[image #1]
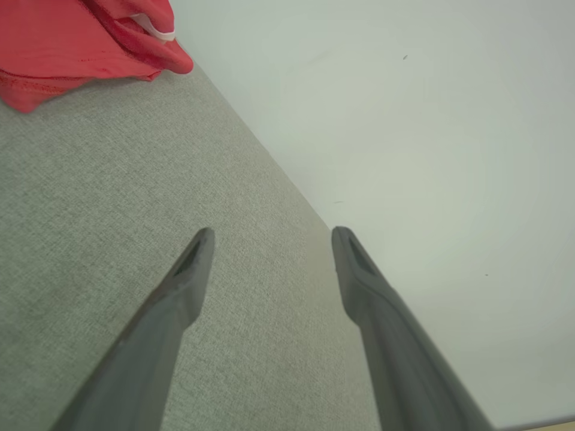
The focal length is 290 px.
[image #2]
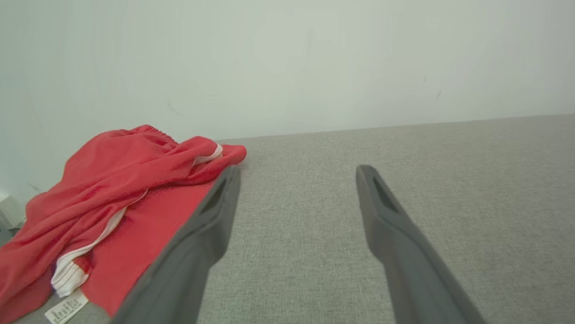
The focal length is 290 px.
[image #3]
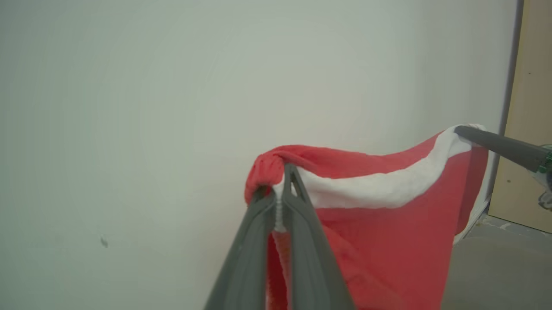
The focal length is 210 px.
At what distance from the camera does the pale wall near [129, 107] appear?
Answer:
Roughly 179 millimetres.
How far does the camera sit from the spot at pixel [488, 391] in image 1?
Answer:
Roughly 1019 millimetres.
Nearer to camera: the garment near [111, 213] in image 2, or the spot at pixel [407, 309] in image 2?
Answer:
The spot at pixel [407, 309] in image 2.
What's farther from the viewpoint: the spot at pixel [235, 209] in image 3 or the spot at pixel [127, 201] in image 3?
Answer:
The spot at pixel [235, 209] in image 3.
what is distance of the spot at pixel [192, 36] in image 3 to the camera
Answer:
Roughly 194 millimetres.
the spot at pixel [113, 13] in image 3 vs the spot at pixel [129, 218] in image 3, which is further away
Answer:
The spot at pixel [129, 218] in image 3.
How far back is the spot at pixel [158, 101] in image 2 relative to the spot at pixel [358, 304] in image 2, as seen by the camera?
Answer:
Roughly 449 millimetres.
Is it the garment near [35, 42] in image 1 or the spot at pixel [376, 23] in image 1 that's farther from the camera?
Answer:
The spot at pixel [376, 23] in image 1.
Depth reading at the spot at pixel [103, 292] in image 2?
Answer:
Roughly 228 millimetres.
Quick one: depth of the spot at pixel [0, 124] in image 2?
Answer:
Roughly 712 millimetres.
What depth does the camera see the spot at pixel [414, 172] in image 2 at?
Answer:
Roughly 334 millimetres.
